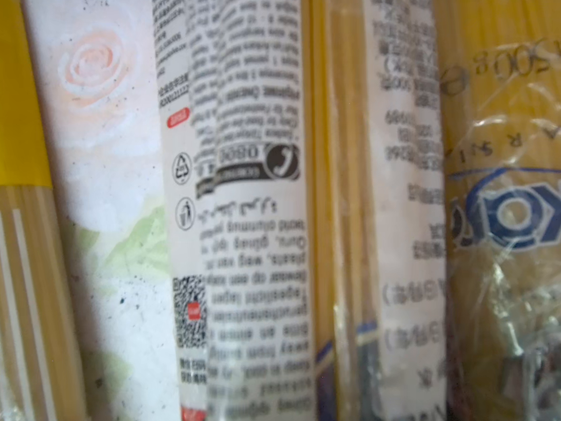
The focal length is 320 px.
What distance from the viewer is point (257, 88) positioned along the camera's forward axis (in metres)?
0.07

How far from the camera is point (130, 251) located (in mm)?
158

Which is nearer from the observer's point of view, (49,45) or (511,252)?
(511,252)

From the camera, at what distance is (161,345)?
149 millimetres

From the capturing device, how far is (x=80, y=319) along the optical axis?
0.16 metres

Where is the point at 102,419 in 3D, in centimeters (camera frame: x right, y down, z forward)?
(-7.4, 8.3, 15.4)

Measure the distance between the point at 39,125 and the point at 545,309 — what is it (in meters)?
0.22

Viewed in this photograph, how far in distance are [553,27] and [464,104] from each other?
0.110 feet

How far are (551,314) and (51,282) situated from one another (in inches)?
7.20

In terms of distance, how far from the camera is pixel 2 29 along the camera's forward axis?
0.17 metres

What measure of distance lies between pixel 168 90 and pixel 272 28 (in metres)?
0.07

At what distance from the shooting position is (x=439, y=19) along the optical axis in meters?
0.10

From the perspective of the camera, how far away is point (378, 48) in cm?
6.9

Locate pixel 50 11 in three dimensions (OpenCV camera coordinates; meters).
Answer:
(-0.117, -0.098, 0.186)

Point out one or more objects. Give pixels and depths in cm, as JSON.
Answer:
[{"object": "yellow-and-blue pack", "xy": [535, 94], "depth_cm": 8.5}, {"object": "red-ended pack", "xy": [174, 94], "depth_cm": 12.5}]

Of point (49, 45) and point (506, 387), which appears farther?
point (49, 45)

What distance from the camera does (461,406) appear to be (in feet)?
0.31
